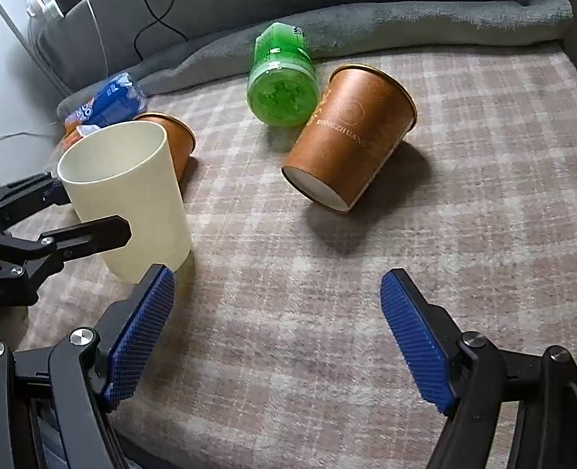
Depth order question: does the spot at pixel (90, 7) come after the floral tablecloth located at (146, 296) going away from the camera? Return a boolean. Not visible.
Find the real distance, not the image one, between the spot at pixel (55, 11) and the green bottle located at (283, 82). I need it in cm. 47.1 centimeters.
Where in the image can you see any cup? (128, 190)
